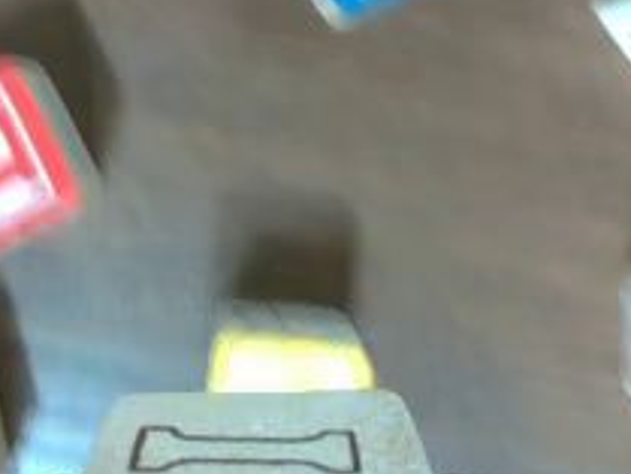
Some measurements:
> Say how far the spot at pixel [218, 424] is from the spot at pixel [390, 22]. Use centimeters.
About 14.0 cm
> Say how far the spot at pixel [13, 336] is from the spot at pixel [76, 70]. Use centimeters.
About 6.1 cm
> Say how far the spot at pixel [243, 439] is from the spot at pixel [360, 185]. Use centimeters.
About 13.4 cm
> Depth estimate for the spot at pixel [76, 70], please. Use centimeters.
About 21.0 cm
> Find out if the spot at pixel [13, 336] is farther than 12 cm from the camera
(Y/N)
Y
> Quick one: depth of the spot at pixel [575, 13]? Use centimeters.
About 21.7 cm
